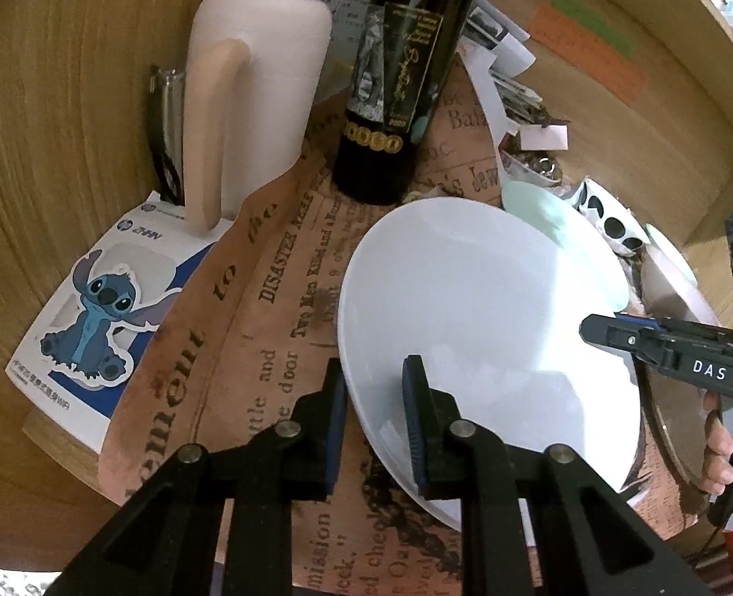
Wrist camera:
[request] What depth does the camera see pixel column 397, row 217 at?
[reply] 0.166 metres
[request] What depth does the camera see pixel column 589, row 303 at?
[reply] 0.186 metres
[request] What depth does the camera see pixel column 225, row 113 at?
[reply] 0.113 metres
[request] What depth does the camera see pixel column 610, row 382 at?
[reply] 0.155 metres
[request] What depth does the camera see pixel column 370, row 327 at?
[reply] 0.135 metres
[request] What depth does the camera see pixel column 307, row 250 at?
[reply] 0.218 metres
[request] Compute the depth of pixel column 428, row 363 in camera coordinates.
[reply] 0.146 metres
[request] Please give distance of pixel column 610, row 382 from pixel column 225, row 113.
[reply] 0.251 metres
